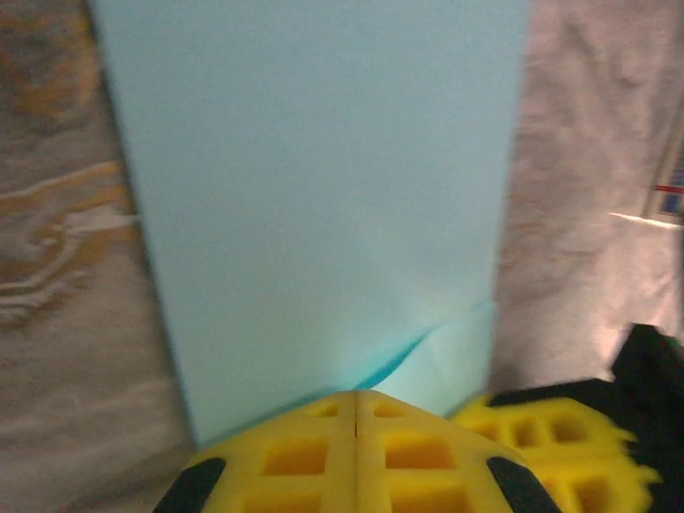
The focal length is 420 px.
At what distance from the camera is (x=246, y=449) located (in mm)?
66

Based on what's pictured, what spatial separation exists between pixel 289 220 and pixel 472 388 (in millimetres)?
106

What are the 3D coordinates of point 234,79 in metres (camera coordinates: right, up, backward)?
(-0.017, 0.027, -0.063)

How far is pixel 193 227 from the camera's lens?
6.5 cm

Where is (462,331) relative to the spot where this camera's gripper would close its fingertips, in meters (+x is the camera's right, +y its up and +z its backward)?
(0.035, 0.011, -0.040)

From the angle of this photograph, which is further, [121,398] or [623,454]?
[623,454]

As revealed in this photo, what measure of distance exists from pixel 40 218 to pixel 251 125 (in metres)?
0.032

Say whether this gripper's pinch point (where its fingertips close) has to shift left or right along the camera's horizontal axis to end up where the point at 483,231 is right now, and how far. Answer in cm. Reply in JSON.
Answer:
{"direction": "right", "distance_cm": 3.9}

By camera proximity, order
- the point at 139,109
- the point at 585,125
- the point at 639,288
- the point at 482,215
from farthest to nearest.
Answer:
the point at 639,288 → the point at 585,125 → the point at 482,215 → the point at 139,109

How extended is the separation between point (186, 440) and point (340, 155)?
60 mm

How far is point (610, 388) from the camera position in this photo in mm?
132

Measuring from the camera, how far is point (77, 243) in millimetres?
55

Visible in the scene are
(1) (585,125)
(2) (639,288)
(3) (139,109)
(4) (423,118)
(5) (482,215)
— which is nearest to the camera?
(3) (139,109)

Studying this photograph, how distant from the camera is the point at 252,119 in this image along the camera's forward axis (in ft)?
0.219

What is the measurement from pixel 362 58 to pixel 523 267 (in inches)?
4.07

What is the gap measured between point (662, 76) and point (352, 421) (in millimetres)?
221

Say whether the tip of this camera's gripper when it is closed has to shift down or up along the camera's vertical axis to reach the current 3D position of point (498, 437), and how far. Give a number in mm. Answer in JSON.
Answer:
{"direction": "down", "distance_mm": 20}

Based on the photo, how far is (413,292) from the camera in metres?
0.109

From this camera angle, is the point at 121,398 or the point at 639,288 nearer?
the point at 121,398

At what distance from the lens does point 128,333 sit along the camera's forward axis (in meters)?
0.063

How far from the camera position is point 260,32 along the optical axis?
6.3cm

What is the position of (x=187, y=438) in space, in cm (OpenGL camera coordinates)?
(-2.9, -3.3, -7.6)

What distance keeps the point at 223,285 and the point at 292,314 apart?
1.7cm

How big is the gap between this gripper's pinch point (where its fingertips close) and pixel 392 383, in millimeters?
22

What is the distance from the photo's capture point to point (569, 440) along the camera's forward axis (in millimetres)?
126

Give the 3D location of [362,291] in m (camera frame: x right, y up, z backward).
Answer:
(0.004, -0.008, -0.096)

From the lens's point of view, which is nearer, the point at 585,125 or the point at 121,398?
the point at 121,398
